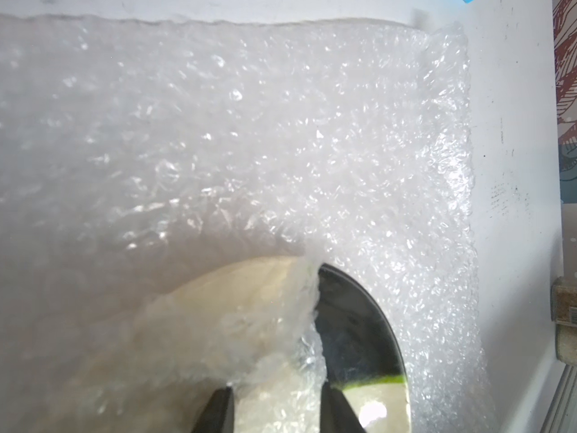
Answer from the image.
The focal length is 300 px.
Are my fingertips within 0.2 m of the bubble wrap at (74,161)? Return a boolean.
true

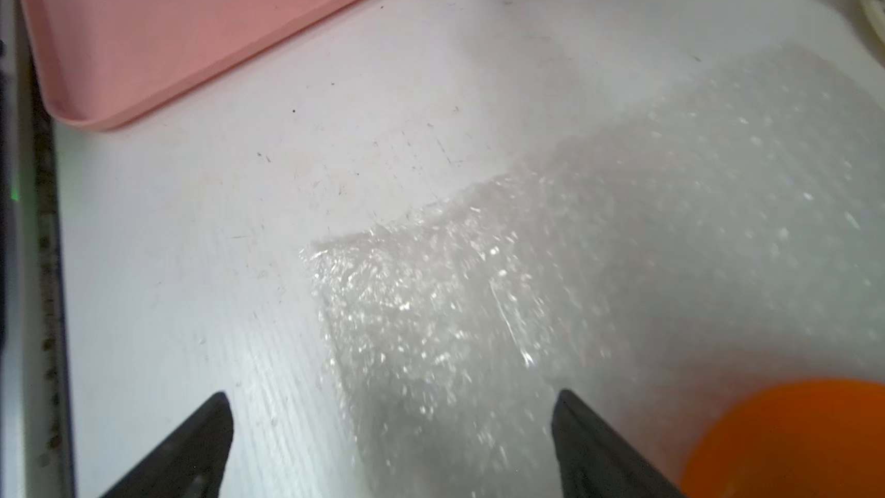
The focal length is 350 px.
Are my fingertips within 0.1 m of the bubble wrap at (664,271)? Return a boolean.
false

